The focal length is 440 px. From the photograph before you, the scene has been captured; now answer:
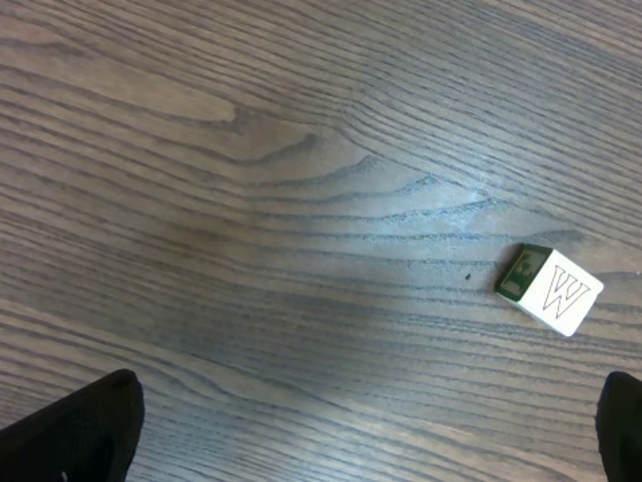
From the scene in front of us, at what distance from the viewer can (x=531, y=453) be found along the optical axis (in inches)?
8.72

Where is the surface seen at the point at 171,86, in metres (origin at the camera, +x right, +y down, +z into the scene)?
(-0.070, -0.073, 0.212)

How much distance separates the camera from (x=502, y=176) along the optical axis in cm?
21.3

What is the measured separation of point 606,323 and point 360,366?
13.4 centimetres

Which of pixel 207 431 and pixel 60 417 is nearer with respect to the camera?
pixel 60 417

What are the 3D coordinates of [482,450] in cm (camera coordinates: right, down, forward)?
(8.6, 11.1, 22.2)

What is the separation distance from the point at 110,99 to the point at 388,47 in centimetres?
13.4

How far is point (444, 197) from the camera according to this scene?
0.21 meters

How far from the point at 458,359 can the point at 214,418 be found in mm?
126

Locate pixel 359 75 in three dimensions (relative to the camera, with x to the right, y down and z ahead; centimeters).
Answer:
(1.9, -8.1, 21.1)

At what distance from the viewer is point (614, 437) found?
8.6cm

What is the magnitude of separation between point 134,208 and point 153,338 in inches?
2.48

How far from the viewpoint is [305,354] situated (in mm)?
219

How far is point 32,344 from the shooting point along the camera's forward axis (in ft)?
0.72

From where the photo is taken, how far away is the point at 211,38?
211 millimetres

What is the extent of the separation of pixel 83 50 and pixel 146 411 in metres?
0.17

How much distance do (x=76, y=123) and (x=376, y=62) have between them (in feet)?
0.47

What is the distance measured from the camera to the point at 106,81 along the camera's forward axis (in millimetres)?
212

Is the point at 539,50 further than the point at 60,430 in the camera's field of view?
Yes

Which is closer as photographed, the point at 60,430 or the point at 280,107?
the point at 60,430

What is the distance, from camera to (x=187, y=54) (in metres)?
0.21
